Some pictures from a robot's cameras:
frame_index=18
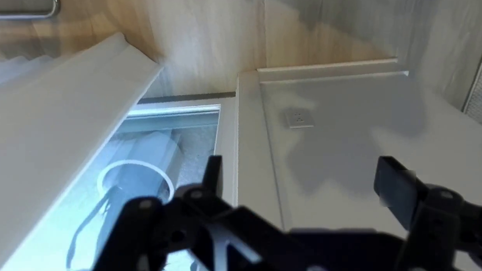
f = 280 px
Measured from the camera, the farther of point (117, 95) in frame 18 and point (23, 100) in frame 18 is point (117, 95) in frame 18.
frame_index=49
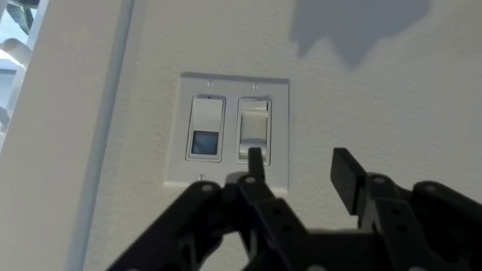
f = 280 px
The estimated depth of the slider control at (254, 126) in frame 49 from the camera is 0.276 m.
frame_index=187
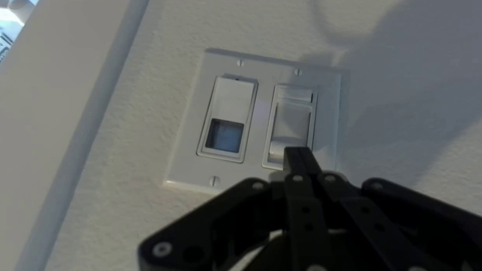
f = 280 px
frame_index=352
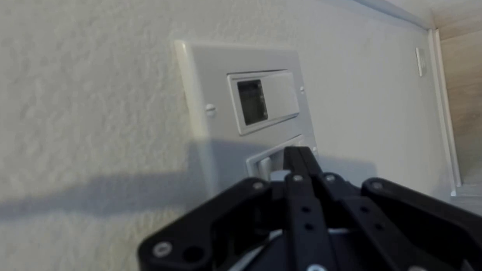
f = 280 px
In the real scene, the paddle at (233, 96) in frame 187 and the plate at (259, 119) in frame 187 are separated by 0.026 m, point to point.
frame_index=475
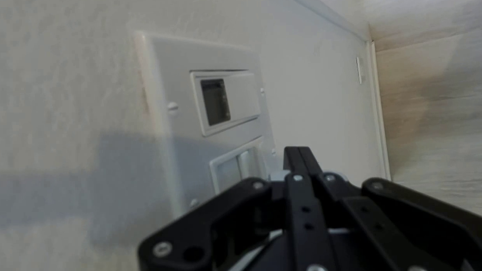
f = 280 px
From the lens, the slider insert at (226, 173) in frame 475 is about 0.156 m away.
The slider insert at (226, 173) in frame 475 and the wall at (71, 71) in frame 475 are 0.088 m apart.
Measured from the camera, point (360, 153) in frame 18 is 0.690 m away.
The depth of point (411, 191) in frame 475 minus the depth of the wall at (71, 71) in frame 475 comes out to 0.020 m.
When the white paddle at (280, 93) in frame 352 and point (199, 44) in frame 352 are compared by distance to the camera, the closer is point (199, 44) in frame 352.
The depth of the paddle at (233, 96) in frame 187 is 0.212 m.
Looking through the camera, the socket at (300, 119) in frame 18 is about 0.853 m away.
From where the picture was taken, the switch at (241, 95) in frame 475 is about 0.177 m away.
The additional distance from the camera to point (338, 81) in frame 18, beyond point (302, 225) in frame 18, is 0.570 m.
